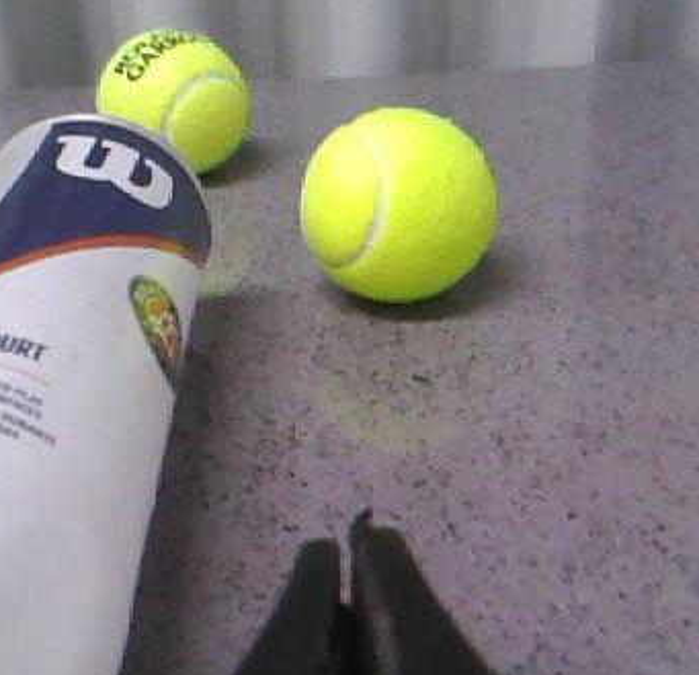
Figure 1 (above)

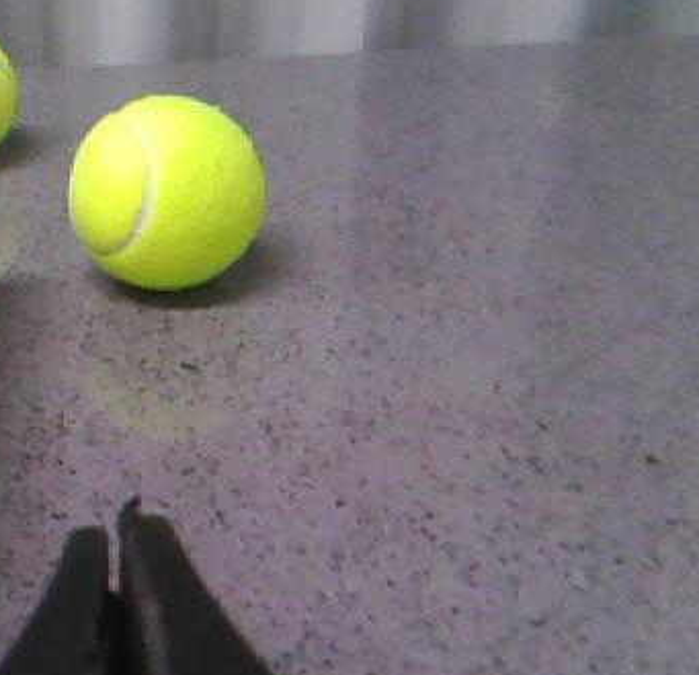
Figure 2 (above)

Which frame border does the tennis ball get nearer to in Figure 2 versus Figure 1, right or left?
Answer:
left
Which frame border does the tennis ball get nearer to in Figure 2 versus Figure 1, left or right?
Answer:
left
